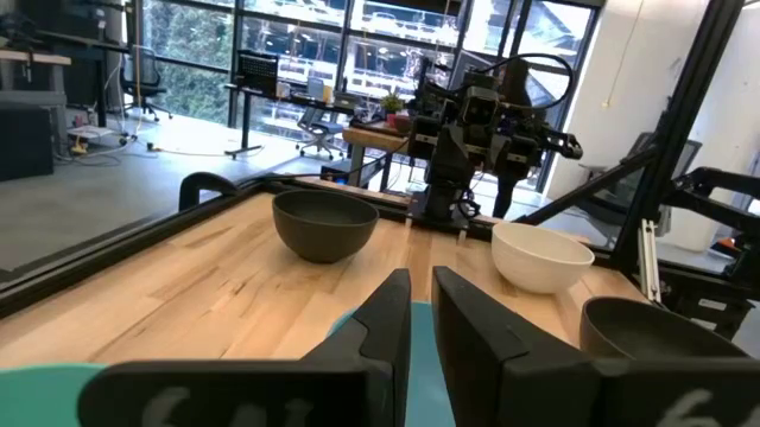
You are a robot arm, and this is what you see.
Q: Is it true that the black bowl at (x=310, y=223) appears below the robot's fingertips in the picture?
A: no
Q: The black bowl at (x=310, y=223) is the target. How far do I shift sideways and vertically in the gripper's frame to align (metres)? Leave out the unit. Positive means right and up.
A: [-0.103, -0.116]
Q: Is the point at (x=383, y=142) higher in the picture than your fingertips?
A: yes
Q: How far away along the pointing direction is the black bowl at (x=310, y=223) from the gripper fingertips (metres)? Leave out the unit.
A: 0.352
